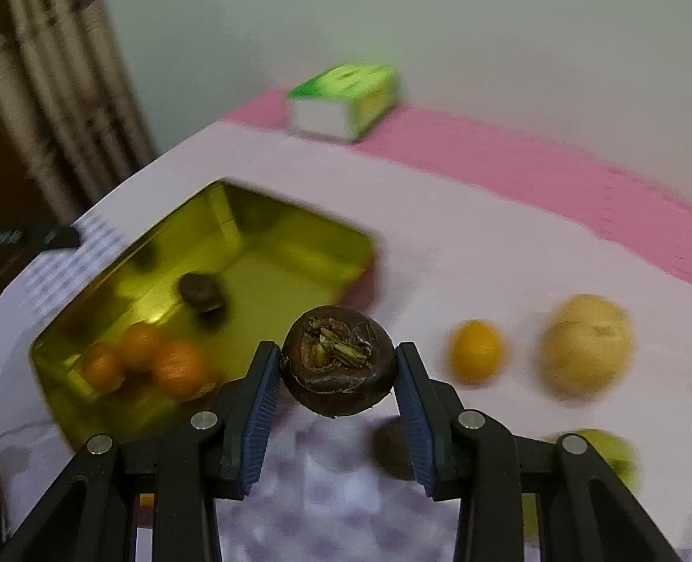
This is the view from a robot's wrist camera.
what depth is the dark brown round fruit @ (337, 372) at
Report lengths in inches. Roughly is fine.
It's about 4 inches away.
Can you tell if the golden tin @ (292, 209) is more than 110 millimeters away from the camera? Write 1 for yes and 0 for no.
1
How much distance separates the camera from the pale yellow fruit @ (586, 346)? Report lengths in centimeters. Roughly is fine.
Roughly 17 centimeters.
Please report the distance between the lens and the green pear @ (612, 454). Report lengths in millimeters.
Looks like 118 millimeters.
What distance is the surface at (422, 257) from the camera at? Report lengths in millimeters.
Somewhere near 286 millimeters.
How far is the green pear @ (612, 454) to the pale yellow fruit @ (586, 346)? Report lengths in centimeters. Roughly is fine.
roughly 7 centimeters
